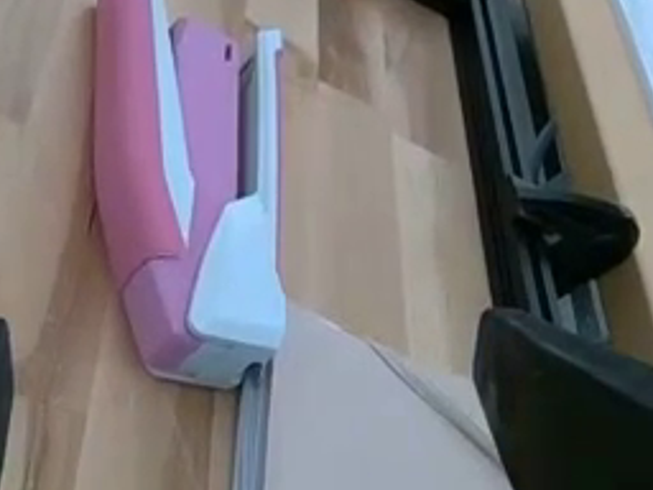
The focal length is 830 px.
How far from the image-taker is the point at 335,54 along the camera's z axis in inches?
17.02

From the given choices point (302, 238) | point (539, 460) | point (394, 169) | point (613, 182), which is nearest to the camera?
point (539, 460)

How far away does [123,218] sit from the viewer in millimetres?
270

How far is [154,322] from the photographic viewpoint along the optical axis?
0.255 metres

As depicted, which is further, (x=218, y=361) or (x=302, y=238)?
(x=302, y=238)

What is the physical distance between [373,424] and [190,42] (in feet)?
0.527

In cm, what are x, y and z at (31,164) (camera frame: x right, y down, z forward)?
(-10.5, -2.9, 28.2)

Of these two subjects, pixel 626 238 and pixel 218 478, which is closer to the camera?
pixel 218 478

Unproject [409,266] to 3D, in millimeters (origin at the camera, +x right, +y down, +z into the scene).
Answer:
(34, 9, 379)

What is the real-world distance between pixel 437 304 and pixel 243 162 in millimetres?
118

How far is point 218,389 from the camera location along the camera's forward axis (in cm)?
27.7

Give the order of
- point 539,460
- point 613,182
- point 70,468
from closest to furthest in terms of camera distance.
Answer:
point 539,460 → point 70,468 → point 613,182

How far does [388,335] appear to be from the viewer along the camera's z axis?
349mm

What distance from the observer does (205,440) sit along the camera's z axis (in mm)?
270

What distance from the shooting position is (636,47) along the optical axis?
59.2 cm

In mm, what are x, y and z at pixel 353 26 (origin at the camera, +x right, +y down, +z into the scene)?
(13, -118, 455)

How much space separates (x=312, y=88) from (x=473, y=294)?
0.401ft

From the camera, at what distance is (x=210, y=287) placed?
257 mm

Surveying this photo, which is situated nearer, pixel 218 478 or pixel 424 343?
pixel 218 478

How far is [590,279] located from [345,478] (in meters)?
0.214

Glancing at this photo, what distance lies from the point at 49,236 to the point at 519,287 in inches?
8.44

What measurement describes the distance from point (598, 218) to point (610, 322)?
5.4 centimetres

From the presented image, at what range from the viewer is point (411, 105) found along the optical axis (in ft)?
1.476
